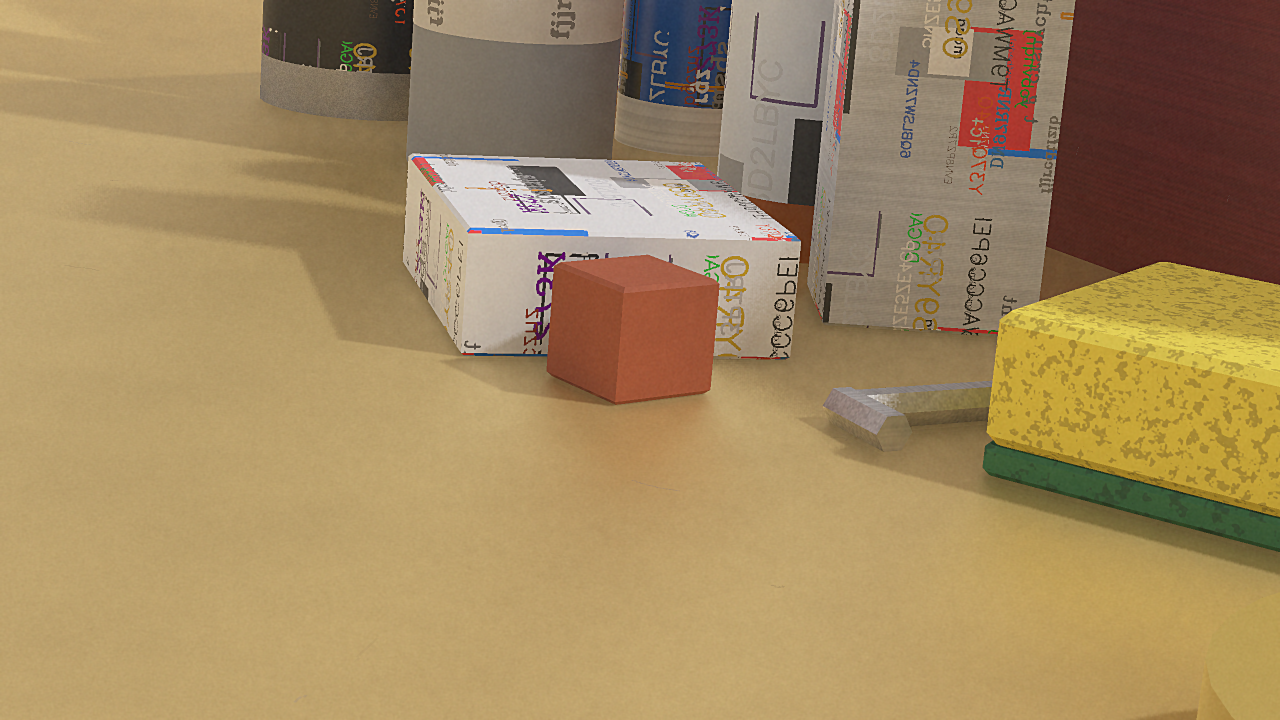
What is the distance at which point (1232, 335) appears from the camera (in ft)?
1.561

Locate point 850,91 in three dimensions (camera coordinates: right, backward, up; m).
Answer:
(0.047, -0.578, 0.060)

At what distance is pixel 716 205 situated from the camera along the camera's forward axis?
1.898ft

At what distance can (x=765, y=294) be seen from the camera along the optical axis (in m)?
0.553

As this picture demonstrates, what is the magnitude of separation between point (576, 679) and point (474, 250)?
0.178m

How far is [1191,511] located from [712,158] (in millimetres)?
345

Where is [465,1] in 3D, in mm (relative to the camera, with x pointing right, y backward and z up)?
(-48, -714, 99)

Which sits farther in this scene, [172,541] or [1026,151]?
[1026,151]

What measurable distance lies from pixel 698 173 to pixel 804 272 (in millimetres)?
46

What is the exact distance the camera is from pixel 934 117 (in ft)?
1.902

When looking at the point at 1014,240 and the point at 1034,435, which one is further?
the point at 1014,240

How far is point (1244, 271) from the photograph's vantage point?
63.1cm

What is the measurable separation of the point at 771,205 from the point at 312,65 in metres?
0.210

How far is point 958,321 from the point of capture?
592mm

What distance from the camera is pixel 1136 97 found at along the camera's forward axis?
2.173ft

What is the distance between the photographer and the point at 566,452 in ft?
1.577

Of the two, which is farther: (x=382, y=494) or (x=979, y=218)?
(x=979, y=218)
